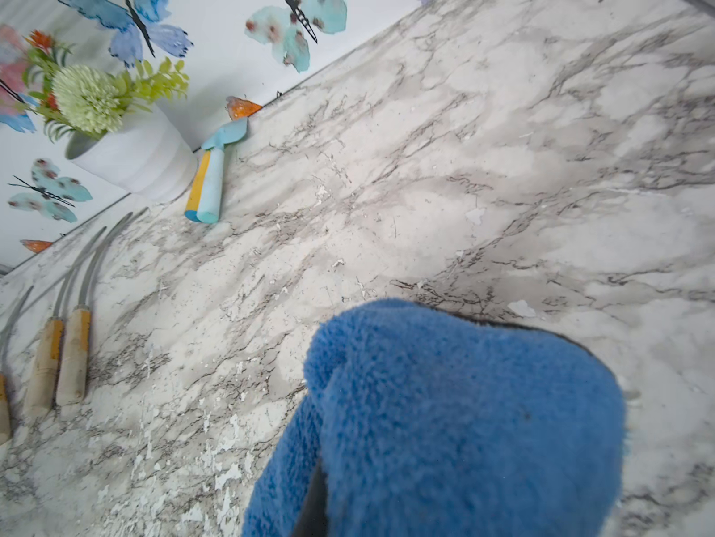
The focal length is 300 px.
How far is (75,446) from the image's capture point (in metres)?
0.324

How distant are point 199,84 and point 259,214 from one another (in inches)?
10.06

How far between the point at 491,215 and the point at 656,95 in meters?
0.142

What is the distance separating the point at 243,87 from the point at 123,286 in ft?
1.085

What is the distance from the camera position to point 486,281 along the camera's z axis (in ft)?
0.733

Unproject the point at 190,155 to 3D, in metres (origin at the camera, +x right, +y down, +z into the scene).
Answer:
(-0.254, -0.160, 0.446)

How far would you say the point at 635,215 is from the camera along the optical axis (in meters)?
0.203

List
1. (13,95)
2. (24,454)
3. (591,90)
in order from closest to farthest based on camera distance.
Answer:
(591,90)
(24,454)
(13,95)

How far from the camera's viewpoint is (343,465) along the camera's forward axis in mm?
63

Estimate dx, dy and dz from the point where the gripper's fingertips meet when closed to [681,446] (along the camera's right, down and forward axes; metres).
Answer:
(0.164, 0.033, 0.059)

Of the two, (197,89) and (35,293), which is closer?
(197,89)

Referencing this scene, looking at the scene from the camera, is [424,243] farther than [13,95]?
No

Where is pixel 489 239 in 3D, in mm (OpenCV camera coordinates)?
(102, -21, 235)

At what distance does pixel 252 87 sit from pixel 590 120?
0.447m

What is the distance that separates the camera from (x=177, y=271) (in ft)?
1.231

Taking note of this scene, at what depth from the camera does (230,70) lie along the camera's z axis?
1.460 ft

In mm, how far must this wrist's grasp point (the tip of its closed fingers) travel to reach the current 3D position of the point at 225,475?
210

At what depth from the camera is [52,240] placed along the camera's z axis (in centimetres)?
61.3

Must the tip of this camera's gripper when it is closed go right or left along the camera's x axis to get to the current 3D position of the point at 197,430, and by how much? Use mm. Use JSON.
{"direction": "left", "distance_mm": 144}

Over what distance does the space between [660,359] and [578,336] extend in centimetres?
3.7

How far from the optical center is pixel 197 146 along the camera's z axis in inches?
20.53

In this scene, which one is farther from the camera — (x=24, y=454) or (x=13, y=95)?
(x=13, y=95)

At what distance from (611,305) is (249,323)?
0.286m

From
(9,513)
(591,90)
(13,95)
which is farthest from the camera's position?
(13,95)

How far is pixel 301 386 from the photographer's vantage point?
0.247 m

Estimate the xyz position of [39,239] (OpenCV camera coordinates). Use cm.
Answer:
(-66.1, -5.7, 60.2)

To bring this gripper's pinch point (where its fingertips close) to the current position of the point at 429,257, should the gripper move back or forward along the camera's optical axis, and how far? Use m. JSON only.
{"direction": "forward", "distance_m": 0.153}
